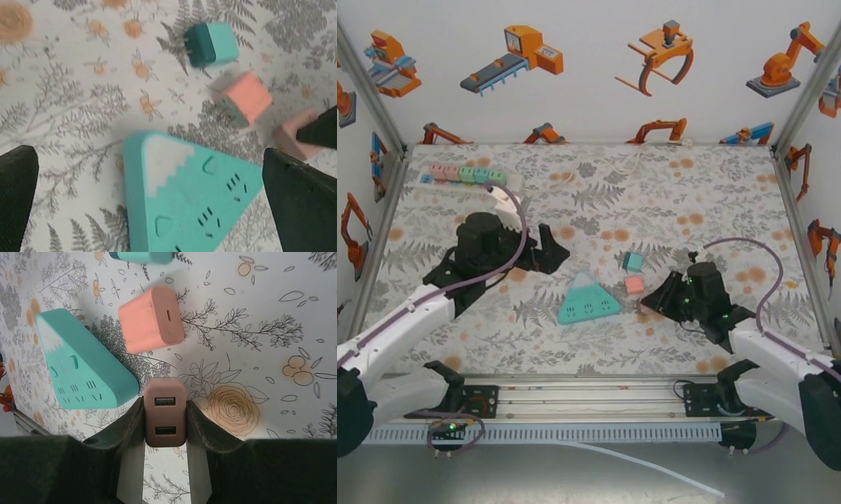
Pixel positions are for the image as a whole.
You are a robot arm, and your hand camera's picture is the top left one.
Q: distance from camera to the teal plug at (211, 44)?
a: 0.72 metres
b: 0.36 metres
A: b
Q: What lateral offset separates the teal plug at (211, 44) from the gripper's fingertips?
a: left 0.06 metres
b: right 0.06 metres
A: b
